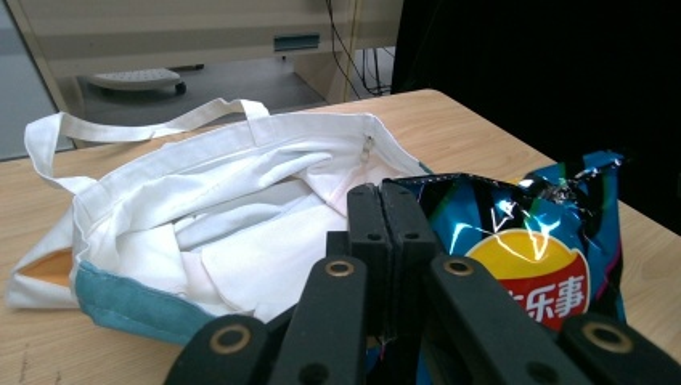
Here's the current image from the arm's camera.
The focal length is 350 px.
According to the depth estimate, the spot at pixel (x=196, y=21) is 1248 mm from the camera.
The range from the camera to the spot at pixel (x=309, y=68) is 1983 mm.
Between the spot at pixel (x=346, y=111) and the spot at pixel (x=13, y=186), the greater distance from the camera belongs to the spot at pixel (x=346, y=111).
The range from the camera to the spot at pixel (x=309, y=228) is 362 mm.
